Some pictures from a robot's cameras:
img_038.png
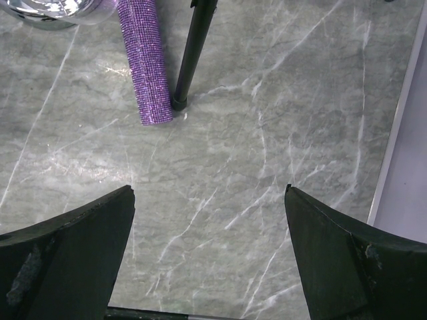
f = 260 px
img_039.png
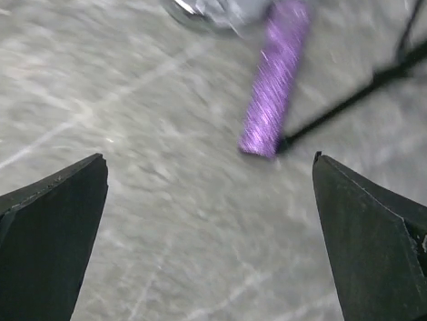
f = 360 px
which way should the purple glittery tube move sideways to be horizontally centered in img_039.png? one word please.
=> left
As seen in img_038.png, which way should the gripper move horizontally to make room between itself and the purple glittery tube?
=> right
